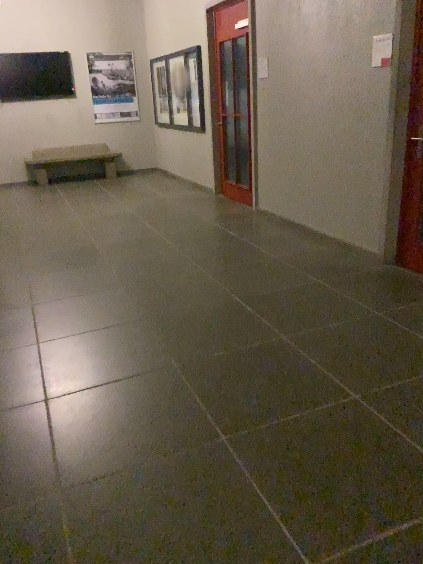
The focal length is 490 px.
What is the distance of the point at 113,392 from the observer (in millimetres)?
2504

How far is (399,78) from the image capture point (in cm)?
353

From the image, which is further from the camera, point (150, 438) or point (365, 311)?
point (365, 311)

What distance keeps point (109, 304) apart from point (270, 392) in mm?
1585

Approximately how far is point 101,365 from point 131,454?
0.80 meters

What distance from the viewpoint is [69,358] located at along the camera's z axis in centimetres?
286

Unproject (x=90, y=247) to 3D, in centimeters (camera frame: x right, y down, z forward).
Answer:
(-123, -35, 496)

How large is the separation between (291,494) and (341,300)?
180 cm

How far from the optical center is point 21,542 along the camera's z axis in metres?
1.68

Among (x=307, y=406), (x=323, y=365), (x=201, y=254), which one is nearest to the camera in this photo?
(x=307, y=406)

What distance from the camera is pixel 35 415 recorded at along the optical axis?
2.36 metres

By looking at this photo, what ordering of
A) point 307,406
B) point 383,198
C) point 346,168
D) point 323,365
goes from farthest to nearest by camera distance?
point 346,168, point 383,198, point 323,365, point 307,406

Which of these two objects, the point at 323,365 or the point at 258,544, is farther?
the point at 323,365

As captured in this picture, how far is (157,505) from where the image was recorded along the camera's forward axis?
1802 millimetres

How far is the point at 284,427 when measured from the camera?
2175 millimetres

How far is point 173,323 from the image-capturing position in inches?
127

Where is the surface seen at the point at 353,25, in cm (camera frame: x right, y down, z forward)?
(112, -203, 385)

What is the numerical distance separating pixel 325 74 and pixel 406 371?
9.40ft

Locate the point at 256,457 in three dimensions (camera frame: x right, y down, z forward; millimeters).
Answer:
(183, 711, 2005)

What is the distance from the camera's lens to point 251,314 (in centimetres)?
327

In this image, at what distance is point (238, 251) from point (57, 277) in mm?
1620

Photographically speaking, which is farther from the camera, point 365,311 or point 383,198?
point 383,198

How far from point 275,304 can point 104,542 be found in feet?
6.63
